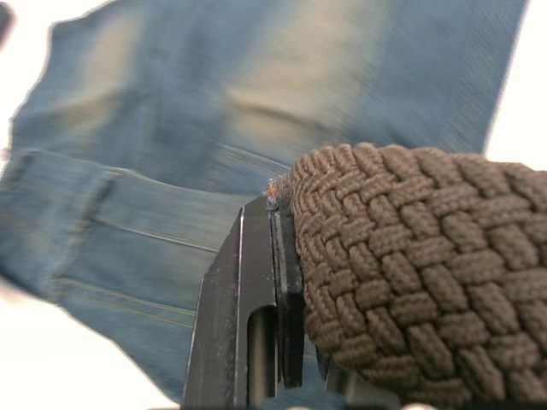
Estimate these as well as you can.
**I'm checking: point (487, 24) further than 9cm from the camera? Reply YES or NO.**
YES

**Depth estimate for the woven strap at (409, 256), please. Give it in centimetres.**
5.5cm

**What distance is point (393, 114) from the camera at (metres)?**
0.192m

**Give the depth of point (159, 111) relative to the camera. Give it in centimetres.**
30.4cm

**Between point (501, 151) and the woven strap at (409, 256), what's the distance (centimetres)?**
14.5cm

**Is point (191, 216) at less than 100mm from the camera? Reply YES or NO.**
NO

